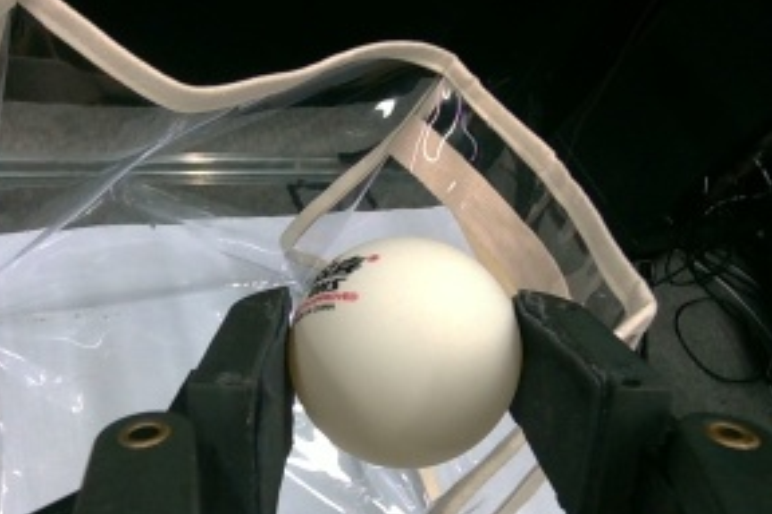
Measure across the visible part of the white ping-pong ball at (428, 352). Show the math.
Real span ~ 3.7 cm
Endpoints: (290, 352), (521, 352)
Span in pixels = 521 - 290 = 231 px
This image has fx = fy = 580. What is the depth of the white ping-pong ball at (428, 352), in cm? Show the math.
Distance = focal length * real span / span in pixels = 580 * 3.7 / 231 = 9.3 cm
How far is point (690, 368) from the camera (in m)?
1.43
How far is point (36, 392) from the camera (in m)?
0.31
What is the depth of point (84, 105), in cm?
23.8
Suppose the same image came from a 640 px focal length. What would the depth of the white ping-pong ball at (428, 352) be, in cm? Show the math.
Distance = focal length * real span / span in pixels = 640 * 3.7 / 231 = 10.3 cm
